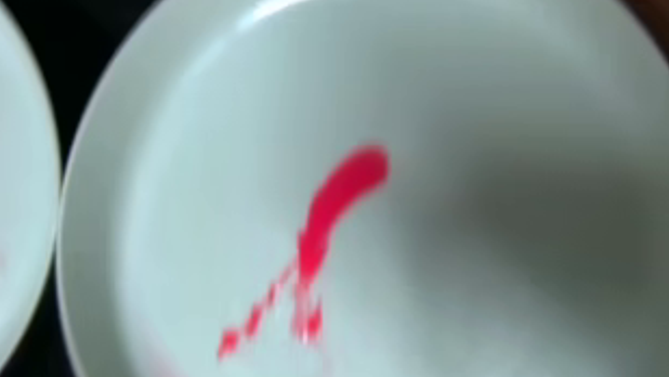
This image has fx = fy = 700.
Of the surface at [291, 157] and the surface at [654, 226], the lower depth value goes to the surface at [654, 226].
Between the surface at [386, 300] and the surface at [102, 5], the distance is 14.4 cm.
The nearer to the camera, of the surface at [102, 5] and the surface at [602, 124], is the surface at [602, 124].
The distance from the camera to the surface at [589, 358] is 18.5 cm.
